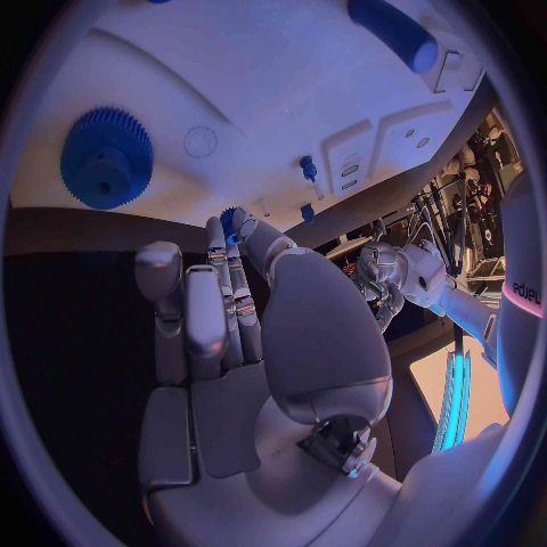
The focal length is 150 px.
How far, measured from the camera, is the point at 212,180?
0.121 meters

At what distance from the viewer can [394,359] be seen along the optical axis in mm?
1869

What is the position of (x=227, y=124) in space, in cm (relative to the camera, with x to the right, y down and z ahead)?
(-2.7, -7.7, 7.9)

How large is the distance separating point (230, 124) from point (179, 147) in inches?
1.43

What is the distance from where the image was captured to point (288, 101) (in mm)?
72

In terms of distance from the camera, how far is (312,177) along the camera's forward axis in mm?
136

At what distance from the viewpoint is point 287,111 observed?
0.267 ft

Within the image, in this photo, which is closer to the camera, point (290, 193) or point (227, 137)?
point (227, 137)

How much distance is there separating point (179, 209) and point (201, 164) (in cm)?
5.4

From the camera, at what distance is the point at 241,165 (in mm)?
119

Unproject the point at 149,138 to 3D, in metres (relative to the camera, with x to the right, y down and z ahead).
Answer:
(-0.072, -0.065, 0.061)

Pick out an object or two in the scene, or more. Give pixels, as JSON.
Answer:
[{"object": "big blue toothed wheel", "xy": [107, 155]}]

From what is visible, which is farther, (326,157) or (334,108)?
(326,157)

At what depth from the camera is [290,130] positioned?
9.9 cm

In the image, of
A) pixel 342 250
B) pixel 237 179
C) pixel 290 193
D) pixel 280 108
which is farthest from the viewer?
pixel 342 250

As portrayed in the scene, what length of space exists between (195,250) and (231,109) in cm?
21.2

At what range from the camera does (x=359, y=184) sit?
0.195 metres
